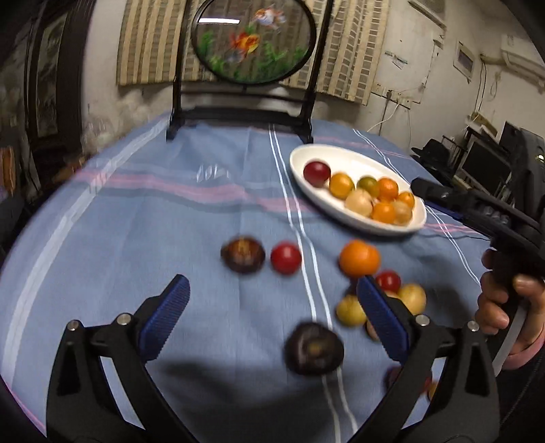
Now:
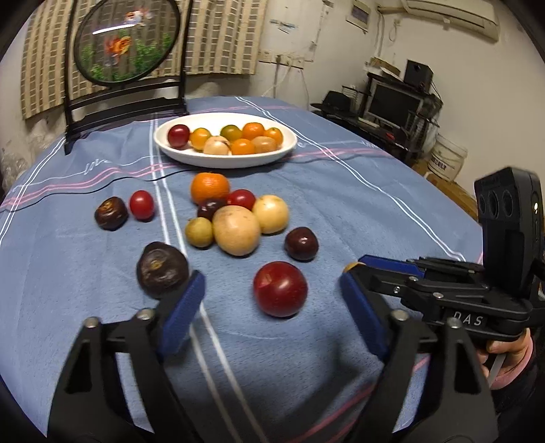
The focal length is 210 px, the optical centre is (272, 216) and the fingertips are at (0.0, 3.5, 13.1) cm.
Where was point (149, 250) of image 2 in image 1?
[307, 330]
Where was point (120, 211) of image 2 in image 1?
[258, 257]
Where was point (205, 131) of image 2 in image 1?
[348, 178]
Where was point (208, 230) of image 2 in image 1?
[365, 316]
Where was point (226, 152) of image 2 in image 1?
[369, 213]
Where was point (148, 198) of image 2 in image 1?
[297, 255]
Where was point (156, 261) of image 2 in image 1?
[316, 345]
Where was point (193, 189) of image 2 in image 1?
[344, 256]
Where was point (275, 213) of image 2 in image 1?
[418, 307]
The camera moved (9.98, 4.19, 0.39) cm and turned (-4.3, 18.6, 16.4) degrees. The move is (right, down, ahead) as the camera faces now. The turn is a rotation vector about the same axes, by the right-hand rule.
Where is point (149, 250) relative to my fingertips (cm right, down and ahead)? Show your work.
Same point in image 1: (307, 330)
Lens distortion: too large to triangulate
Depth ~ 14.4 cm
Right of the camera ~ -9.8 cm
Down from the camera ~ 2.7 cm
Offset = (right, down, depth) - fingertips = (-9.8, 2.7, 14.4) - (0.0, 3.5, 13.1) = (-9.8, -0.8, 1.3) cm
Between the fingers? no
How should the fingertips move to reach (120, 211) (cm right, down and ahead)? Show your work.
Same point in image 1: (258, 257)
Lens distortion: too large to triangulate
Depth ~ 17.9 cm
Right of the camera ~ -16.1 cm
Down from the camera ~ -0.5 cm
Offset = (right, down, depth) - fingertips = (-16.1, -0.5, 17.9) - (0.0, 3.5, 13.1) = (-16.1, -4.0, 4.8) cm
Between the fingers? no
